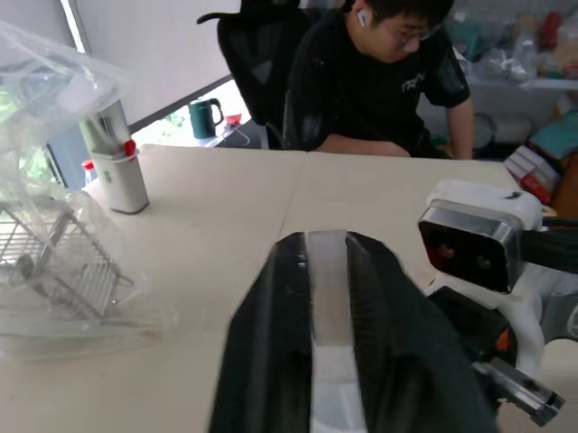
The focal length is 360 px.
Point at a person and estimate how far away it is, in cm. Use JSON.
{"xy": [379, 81], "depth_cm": 90.2}
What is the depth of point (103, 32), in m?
0.937
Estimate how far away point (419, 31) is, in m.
0.770
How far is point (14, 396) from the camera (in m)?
0.309
